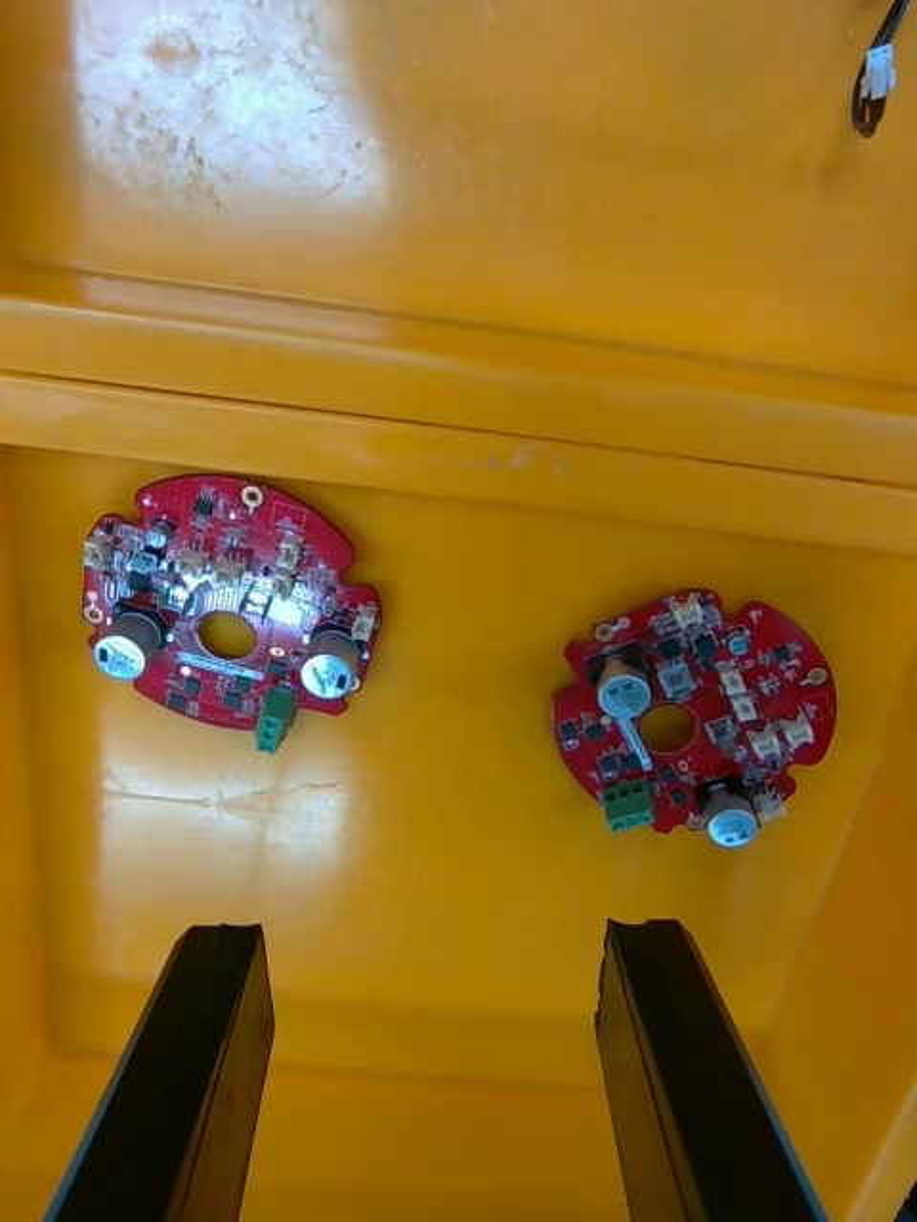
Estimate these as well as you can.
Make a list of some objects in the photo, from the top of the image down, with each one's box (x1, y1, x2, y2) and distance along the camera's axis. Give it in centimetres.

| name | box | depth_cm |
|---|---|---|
| black cable white connector | [852, 0, 909, 137] | 17.6 |
| red circuit board | [84, 474, 380, 729] | 22.5 |
| red circuit board | [552, 590, 837, 832] | 24.3 |

